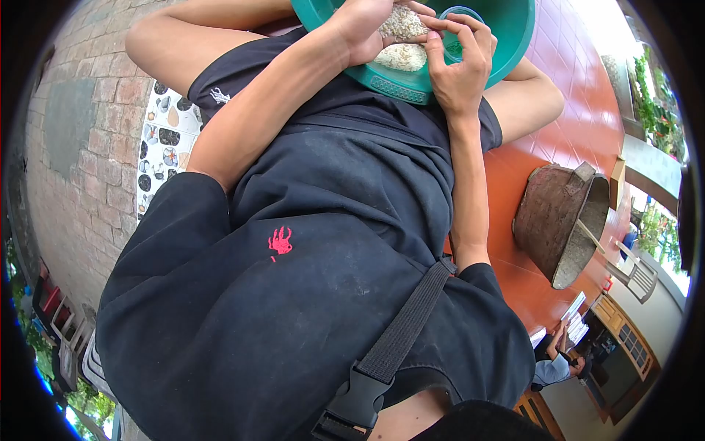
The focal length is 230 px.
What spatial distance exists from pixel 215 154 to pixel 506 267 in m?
0.84

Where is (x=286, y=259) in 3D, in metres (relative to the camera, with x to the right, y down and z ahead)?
(-0.047, 0.029, 0.158)

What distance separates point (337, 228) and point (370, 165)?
0.07 m

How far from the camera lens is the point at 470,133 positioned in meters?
0.24

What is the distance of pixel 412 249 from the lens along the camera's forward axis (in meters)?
0.25

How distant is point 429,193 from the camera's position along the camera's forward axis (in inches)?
9.48

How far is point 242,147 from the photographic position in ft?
0.72

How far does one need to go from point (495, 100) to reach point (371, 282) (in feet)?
1.11

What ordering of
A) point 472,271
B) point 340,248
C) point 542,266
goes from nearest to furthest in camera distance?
point 340,248, point 472,271, point 542,266

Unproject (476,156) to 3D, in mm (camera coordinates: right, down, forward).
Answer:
(169, -84, 261)

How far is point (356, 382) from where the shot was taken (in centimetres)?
10.7

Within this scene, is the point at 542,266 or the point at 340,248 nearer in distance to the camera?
the point at 340,248

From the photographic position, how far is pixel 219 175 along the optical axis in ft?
0.77

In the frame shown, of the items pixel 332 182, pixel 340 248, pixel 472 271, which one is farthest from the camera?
pixel 472 271

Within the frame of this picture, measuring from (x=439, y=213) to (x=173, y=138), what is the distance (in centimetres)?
64.8

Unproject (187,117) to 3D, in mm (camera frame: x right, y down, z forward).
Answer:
(-422, -265, 426)

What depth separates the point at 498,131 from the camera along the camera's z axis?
0.971ft

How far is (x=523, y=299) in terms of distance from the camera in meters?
0.84

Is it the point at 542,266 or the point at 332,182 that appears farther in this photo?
the point at 542,266

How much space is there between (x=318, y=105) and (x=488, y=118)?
0.856ft

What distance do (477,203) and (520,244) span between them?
16.80 inches

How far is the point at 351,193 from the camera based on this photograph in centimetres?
22.3
